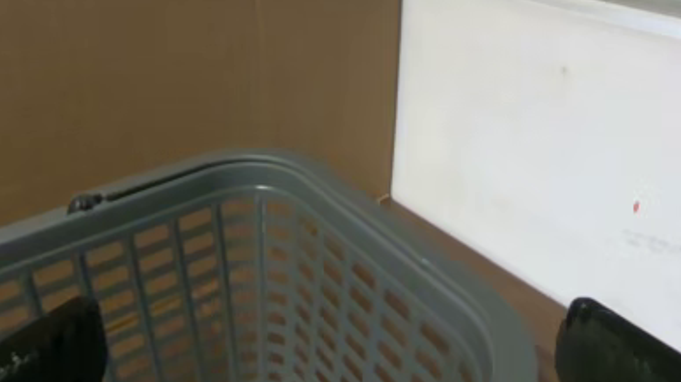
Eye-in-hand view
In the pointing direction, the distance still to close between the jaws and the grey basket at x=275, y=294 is 31.2 cm.
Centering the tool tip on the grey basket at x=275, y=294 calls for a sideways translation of 4.5 cm to the left.
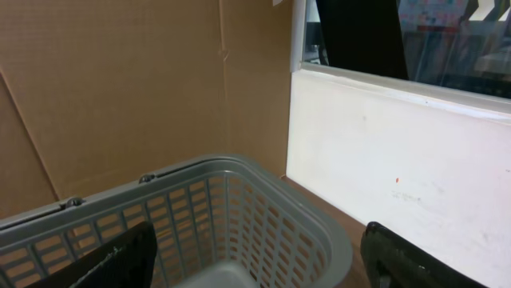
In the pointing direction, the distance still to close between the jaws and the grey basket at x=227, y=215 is 31.4 cm.
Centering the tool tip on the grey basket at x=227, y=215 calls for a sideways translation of 5.6 cm to the left.
